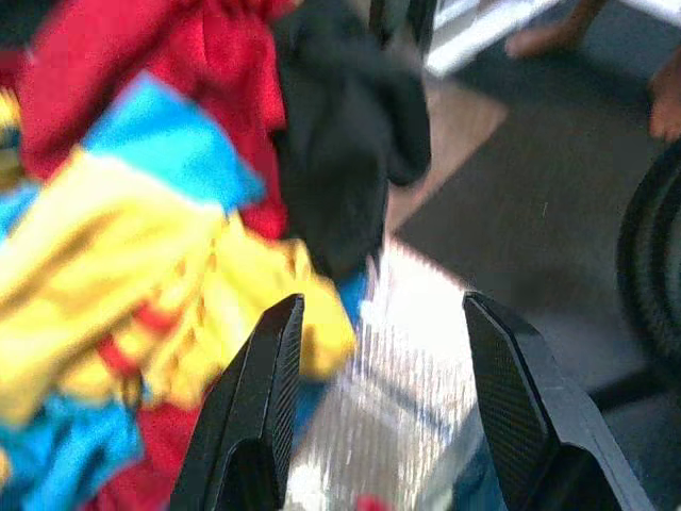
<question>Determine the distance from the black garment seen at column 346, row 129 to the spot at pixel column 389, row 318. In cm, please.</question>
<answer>28.9</answer>
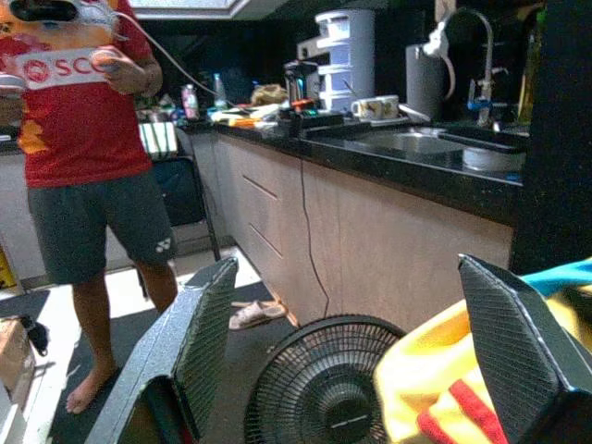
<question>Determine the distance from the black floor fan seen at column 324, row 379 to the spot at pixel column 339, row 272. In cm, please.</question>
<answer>43.3</answer>
